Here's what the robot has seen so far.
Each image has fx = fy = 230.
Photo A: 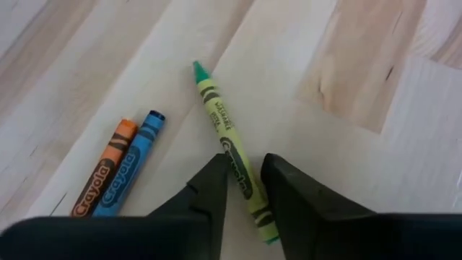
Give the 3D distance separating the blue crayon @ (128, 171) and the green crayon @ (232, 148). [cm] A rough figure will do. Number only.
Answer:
4
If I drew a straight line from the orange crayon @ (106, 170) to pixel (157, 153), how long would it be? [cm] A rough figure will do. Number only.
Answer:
2
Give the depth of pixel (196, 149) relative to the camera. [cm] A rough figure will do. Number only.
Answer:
8
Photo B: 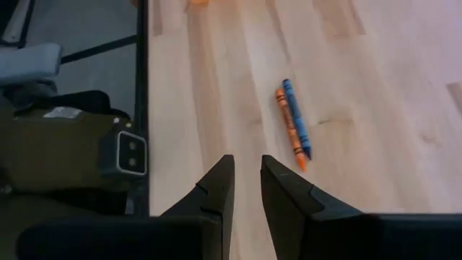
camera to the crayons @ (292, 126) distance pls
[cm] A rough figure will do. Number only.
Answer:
24
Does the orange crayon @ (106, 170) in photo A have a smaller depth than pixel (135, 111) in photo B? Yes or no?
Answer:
yes
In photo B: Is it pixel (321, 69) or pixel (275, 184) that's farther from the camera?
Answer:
pixel (321, 69)
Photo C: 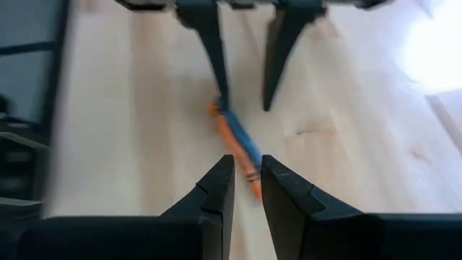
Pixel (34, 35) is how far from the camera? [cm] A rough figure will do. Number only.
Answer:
25
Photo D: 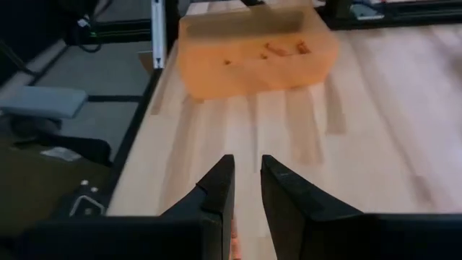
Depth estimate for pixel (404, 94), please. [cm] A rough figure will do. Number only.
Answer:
37
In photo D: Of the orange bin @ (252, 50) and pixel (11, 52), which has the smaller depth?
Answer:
orange bin @ (252, 50)
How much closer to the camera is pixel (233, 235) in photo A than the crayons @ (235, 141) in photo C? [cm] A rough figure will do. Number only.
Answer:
12
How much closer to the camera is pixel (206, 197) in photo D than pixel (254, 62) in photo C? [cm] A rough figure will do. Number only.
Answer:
16
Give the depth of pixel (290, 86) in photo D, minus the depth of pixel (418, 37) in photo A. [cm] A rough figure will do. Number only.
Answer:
31
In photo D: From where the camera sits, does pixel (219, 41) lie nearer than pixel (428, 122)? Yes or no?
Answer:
no
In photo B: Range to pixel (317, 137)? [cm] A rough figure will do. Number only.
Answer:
24
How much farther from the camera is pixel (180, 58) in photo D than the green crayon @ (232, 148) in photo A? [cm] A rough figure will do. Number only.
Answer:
30
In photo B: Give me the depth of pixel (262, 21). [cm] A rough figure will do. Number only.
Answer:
30
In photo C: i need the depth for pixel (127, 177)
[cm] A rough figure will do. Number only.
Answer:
18
